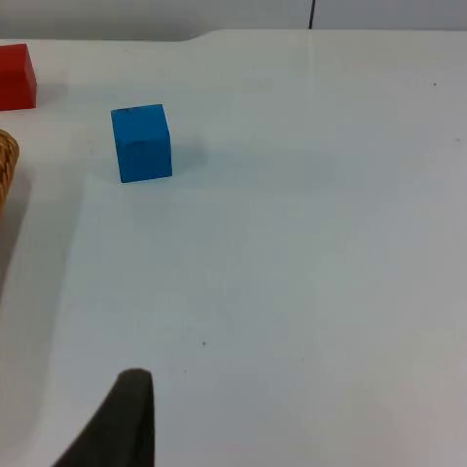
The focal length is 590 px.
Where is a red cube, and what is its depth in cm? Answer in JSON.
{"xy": [6, 72], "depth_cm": 61.1}
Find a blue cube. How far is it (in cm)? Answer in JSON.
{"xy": [139, 126], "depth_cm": 53.3}
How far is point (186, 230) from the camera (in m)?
0.525
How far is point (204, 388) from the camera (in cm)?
42.5
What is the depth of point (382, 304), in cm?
46.7
